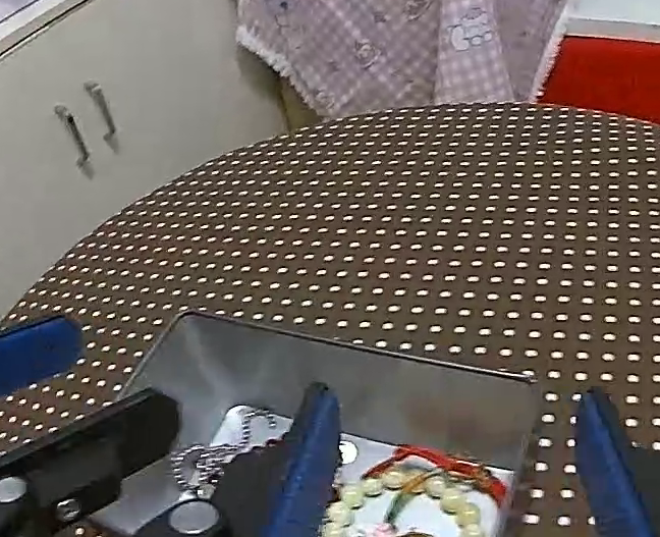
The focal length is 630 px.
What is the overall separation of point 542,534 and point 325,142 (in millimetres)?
317

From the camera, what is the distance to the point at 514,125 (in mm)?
415

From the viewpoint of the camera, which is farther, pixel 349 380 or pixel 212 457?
pixel 212 457

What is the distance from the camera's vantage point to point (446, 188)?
0.381m

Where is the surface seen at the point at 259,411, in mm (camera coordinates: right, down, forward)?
(-33, 64, 281)

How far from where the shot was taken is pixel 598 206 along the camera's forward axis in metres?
0.338

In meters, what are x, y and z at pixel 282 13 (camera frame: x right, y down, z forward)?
(-0.106, -0.489, 1.154)

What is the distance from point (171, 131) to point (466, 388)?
0.973 metres

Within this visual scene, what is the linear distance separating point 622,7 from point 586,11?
0.331 feet

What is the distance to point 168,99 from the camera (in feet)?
3.454

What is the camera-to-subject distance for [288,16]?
1152 mm

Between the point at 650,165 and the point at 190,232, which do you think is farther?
the point at 190,232

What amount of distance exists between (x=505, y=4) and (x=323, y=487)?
43.41 inches

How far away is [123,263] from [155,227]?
0.035 m

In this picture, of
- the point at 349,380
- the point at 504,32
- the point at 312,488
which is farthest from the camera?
the point at 504,32

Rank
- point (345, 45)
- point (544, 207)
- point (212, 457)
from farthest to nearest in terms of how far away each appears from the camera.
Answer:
point (345, 45) → point (544, 207) → point (212, 457)

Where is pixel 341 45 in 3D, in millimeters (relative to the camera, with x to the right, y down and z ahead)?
(12, -416, 1131)

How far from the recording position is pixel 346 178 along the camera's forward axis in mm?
408

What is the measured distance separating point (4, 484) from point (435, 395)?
14.7 centimetres

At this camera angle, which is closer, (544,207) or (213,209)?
(544,207)

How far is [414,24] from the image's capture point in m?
1.028

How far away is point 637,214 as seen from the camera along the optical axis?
325 millimetres

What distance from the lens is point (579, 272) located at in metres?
0.304
